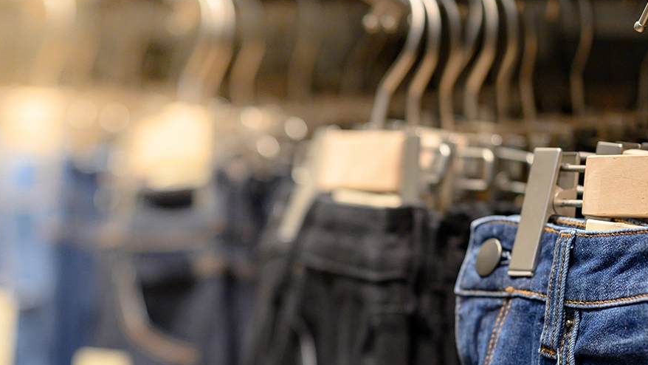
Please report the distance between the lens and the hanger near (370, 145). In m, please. Estimated at 0.664 meters.
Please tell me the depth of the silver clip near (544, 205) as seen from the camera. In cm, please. Close to 54.7 centimeters.
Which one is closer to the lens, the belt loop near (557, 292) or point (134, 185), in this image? The belt loop near (557, 292), it seems.
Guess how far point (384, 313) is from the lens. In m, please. It's 0.632 meters away.
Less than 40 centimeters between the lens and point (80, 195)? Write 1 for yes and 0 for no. 0
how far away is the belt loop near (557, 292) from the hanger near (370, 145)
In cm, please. That's roughly 16.6 centimeters.
